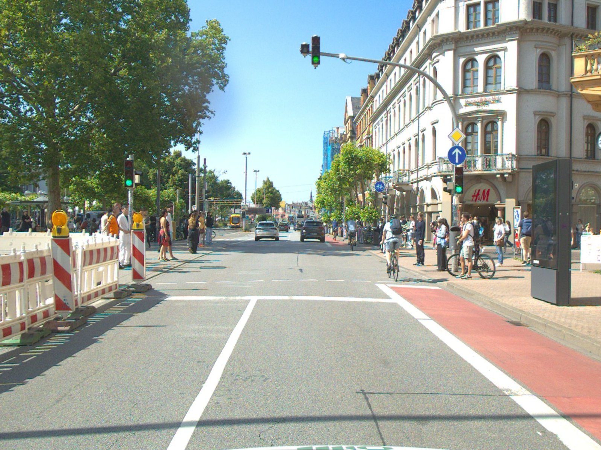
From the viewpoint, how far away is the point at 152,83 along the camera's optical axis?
100 feet

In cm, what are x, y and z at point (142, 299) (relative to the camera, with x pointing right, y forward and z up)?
(-302, 1167, -135)

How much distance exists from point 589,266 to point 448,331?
13.6m

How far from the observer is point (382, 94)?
6476 centimetres

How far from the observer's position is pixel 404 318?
9.71 m

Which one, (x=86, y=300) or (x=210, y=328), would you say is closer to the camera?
(x=210, y=328)

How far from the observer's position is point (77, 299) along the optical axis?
9.72 meters

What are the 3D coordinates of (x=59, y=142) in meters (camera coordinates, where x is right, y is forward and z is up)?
(-12.44, 31.61, 4.09)

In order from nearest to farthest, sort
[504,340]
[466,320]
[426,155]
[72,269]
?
[504,340]
[72,269]
[466,320]
[426,155]

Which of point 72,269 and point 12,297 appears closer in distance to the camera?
point 12,297

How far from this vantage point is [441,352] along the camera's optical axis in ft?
23.7

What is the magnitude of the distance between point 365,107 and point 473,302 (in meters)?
67.8

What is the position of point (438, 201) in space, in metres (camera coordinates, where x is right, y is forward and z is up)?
(9.12, 40.05, 1.45)

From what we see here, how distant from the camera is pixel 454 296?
42.3ft

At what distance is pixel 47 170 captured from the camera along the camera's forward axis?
3321 centimetres

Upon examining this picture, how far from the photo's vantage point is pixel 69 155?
31.4 meters

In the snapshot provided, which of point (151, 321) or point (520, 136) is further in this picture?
point (520, 136)

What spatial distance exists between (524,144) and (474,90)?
4745 mm

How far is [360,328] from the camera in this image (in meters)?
8.54

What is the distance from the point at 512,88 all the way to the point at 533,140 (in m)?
3.30

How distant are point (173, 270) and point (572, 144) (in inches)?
1161

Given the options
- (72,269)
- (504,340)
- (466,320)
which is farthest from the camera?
(466,320)

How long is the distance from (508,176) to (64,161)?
25025 mm
